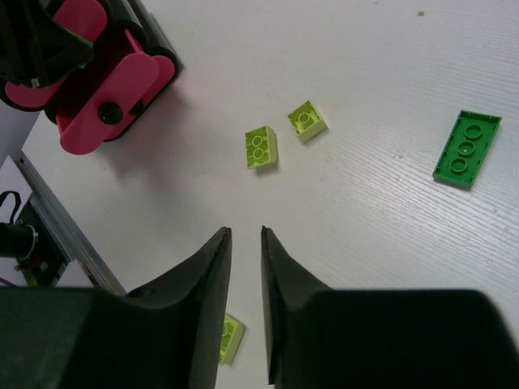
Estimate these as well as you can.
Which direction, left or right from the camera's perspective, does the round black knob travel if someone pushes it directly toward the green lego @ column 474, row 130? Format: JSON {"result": "right"}
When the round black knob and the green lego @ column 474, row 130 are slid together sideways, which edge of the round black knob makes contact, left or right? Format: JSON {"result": "right"}
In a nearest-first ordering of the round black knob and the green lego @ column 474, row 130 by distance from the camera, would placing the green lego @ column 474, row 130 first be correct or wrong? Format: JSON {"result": "correct"}
